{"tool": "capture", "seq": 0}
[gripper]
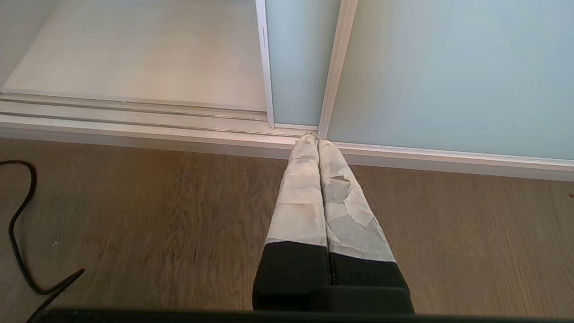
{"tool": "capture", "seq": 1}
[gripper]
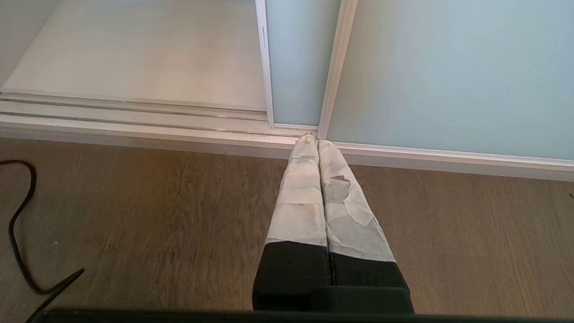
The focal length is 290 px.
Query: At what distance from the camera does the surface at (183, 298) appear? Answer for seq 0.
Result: The depth is 633 mm.
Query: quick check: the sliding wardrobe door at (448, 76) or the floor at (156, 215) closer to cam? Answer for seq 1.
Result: The closer one is the sliding wardrobe door.
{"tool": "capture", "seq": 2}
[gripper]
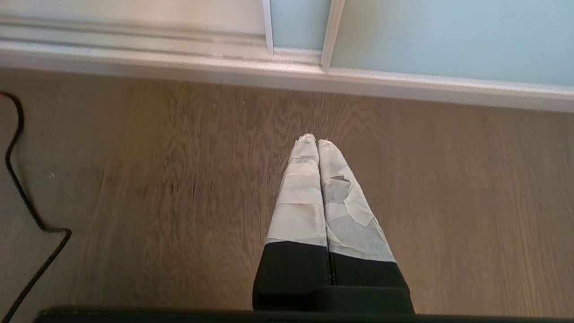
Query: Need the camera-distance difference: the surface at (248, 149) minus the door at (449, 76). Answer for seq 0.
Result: Roughly 267 mm farther from the camera.
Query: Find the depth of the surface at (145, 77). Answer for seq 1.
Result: The depth is 798 mm.
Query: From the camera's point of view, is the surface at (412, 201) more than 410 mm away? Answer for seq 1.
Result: yes
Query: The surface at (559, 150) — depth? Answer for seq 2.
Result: It's roughly 709 mm from the lens.
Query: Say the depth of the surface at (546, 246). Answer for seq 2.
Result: Roughly 650 mm.
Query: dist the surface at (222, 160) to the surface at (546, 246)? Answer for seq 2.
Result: 770 mm
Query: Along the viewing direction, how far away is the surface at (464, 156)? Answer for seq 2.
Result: Close to 696 mm.
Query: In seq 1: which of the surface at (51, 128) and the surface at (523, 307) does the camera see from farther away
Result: The surface at (51, 128).
